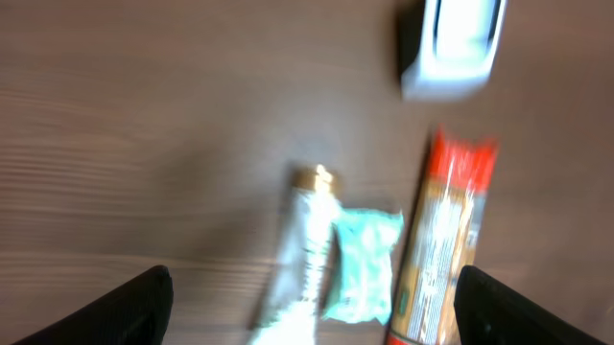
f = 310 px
(1) hmm, the green packet seen at (367, 228)... left of my hand or right?
Solution: Right.
(2) how far in front of the tool tip is the green packet seen at (367, 228), along the approach
Measure in inches.
Solution: 8.5 in.
